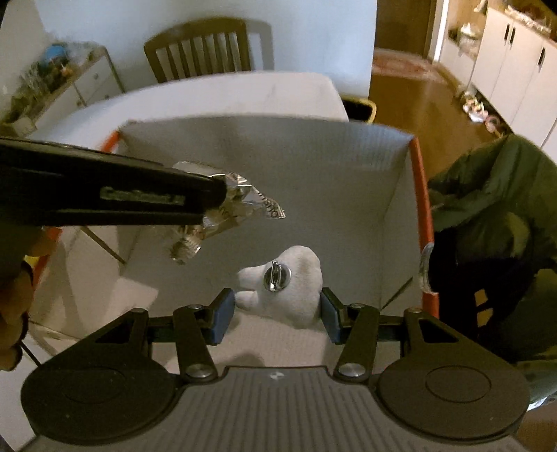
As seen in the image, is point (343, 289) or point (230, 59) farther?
point (230, 59)

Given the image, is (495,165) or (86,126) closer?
(495,165)

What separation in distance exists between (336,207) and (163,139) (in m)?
0.18

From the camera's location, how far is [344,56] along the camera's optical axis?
903mm

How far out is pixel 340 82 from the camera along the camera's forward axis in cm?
102.1

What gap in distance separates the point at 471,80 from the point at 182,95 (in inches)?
101.06

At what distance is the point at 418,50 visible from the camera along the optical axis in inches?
75.32

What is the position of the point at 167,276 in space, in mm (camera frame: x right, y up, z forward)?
(-110, -44, 247)

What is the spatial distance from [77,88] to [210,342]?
1.10 m

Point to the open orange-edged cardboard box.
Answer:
[423,194]

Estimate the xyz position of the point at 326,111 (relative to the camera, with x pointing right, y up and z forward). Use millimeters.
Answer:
(77, 187, 365)

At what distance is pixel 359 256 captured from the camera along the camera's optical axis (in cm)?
23.5

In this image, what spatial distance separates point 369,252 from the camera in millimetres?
235

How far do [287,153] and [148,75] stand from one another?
1300mm

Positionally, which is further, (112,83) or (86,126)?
(112,83)

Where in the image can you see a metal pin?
(282,287)

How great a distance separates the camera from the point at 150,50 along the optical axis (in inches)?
31.97

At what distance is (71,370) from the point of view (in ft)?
0.14

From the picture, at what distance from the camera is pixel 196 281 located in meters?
0.24
